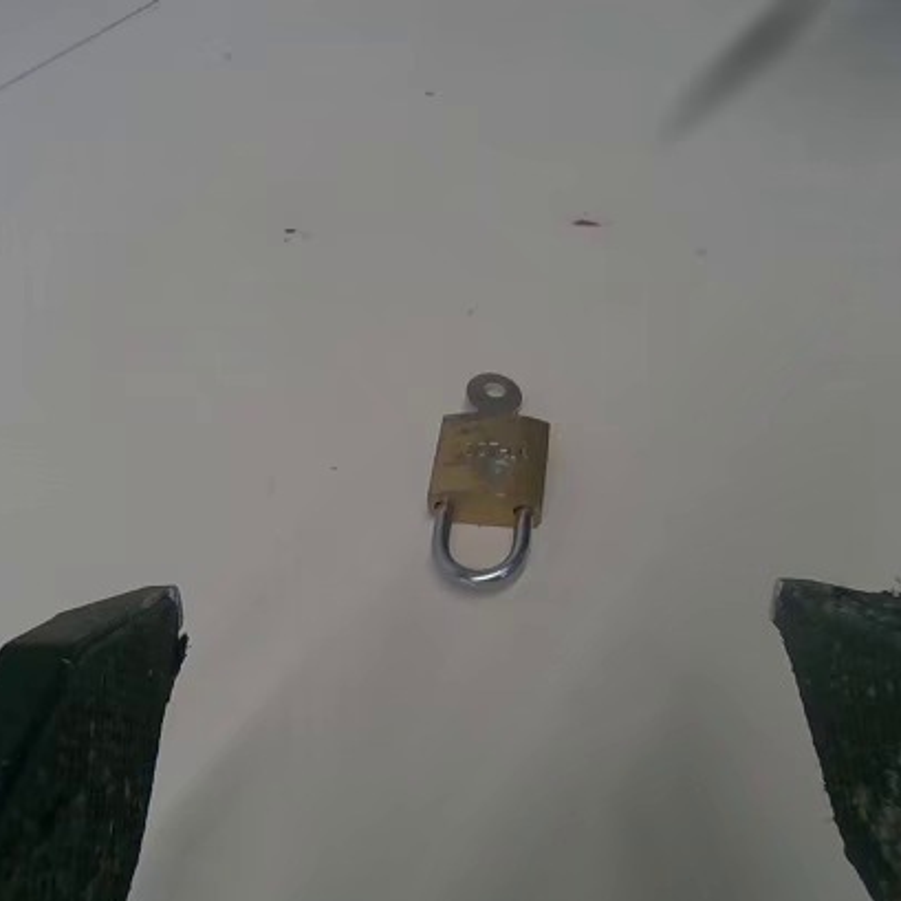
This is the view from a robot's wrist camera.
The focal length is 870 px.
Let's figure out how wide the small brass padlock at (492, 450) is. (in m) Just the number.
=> 0.022
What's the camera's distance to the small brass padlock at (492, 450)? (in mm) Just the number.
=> 180
